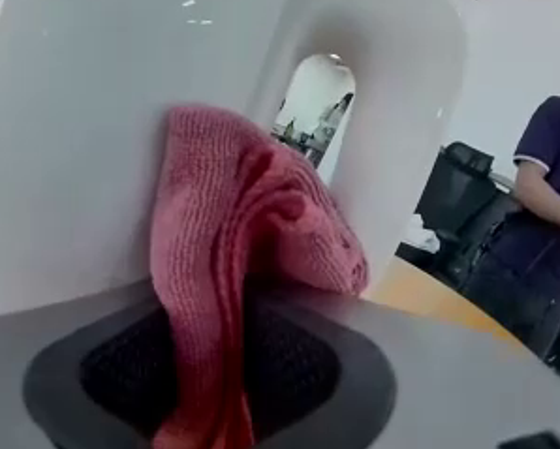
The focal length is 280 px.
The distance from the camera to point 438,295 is 0.54 m.
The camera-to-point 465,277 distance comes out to 1.89 m.
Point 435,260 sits 1.82 m from the camera.
